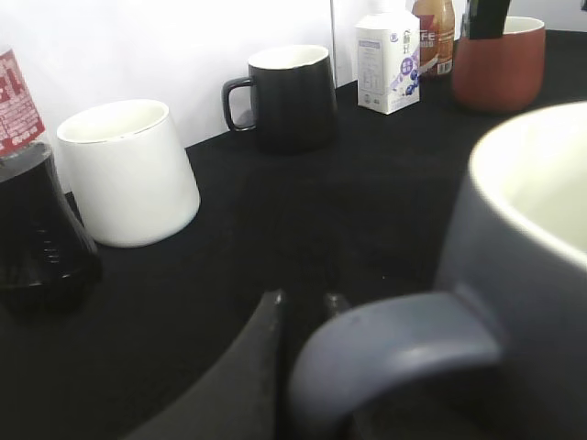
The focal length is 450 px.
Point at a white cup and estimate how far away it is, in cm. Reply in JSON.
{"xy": [128, 174], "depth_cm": 31.0}
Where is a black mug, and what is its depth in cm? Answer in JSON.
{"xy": [289, 96], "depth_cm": 41.9}
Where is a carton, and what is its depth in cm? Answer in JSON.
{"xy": [388, 62], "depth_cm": 47.5}
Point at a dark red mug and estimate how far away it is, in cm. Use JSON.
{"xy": [500, 60], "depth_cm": 43.9}
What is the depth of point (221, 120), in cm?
49.7
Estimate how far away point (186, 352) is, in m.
0.242
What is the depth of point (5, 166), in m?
0.230
